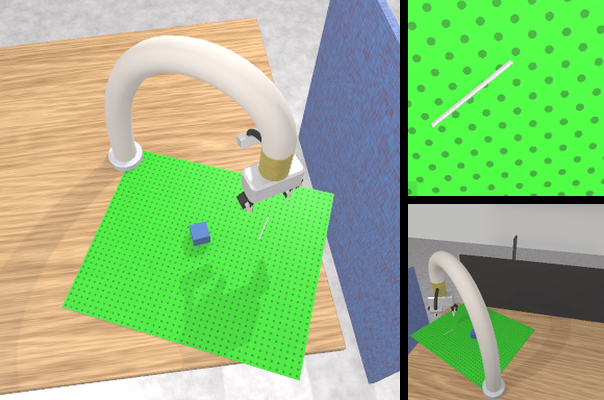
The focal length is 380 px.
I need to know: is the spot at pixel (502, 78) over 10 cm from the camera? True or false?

true

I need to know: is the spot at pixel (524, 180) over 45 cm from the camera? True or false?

false

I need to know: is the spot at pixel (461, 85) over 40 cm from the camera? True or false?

false

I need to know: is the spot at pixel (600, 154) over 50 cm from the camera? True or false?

false

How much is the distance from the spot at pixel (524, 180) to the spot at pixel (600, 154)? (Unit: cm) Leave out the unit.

5.3

